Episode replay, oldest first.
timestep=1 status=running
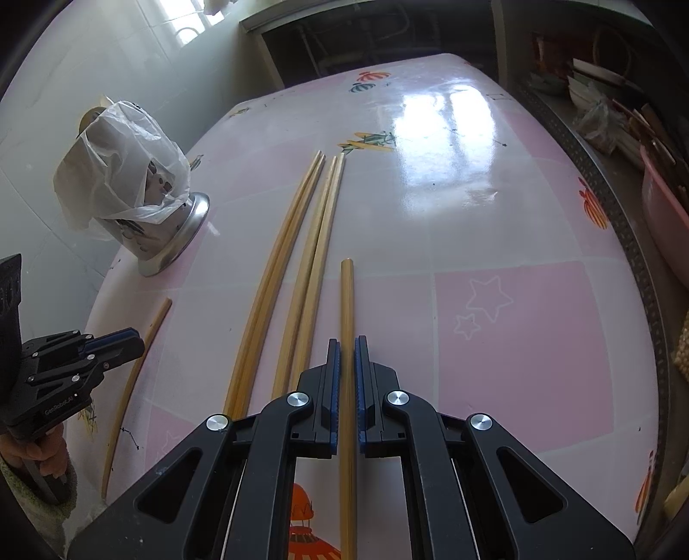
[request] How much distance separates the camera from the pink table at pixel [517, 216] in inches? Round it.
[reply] 6in
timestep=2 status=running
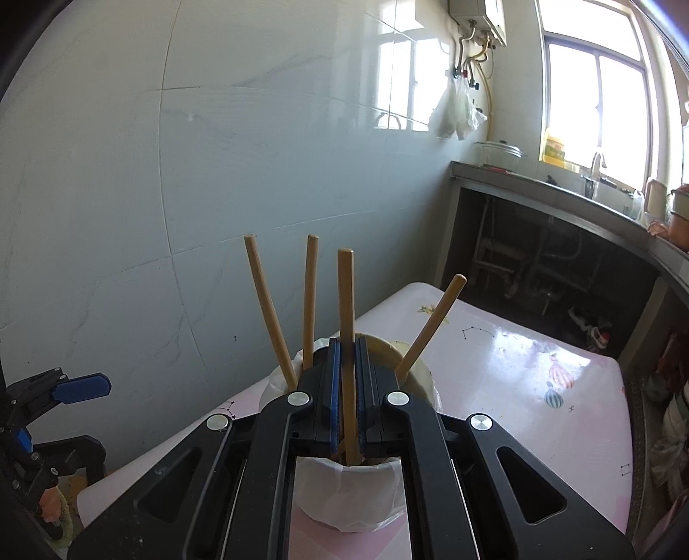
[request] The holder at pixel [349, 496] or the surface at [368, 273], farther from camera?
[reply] the surface at [368, 273]
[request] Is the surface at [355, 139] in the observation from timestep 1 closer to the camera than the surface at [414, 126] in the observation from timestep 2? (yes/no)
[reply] yes
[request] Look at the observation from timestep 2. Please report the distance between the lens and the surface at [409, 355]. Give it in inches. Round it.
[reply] 5in
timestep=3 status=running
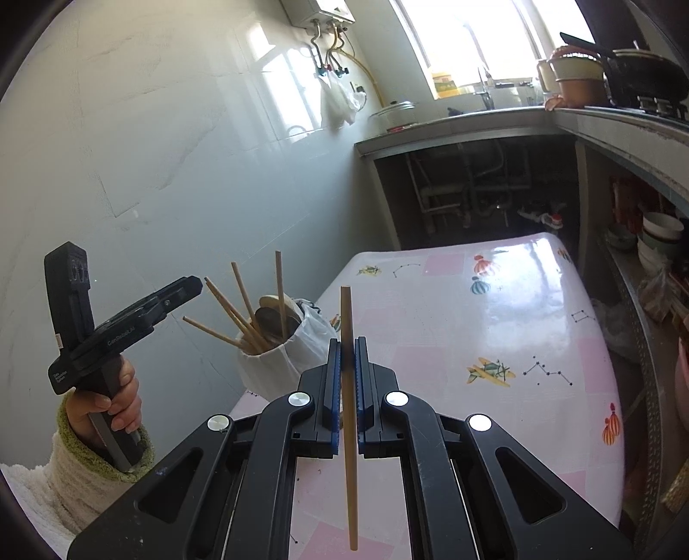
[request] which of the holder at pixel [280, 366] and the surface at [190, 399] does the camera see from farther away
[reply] the surface at [190, 399]
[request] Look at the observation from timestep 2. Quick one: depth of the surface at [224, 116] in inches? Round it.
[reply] 14in
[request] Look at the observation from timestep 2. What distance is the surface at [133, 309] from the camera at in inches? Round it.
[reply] 14in
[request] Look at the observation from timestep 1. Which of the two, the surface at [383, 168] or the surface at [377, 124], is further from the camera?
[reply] the surface at [377, 124]
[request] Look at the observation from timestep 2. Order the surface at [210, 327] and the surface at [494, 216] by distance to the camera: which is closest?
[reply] the surface at [210, 327]
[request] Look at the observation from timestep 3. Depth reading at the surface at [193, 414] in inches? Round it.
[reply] 23in
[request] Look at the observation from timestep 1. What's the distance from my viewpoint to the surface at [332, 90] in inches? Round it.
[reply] 14in
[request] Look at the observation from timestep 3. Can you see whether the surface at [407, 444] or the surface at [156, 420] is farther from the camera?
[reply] the surface at [156, 420]
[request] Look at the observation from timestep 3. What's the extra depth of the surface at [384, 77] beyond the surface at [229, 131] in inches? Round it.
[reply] 26in
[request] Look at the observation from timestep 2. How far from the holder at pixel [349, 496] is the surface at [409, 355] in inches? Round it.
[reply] 3in
